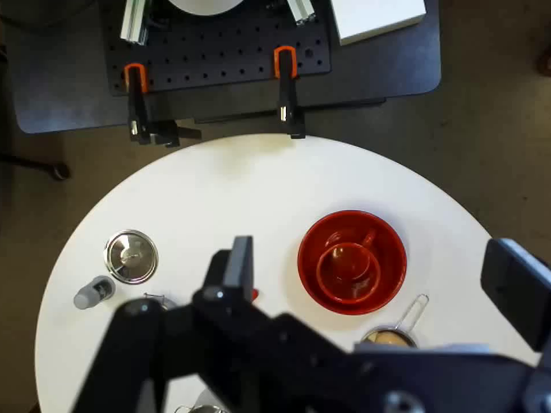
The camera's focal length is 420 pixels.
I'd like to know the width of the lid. 0.096m.
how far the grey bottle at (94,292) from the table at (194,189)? 0.245m.
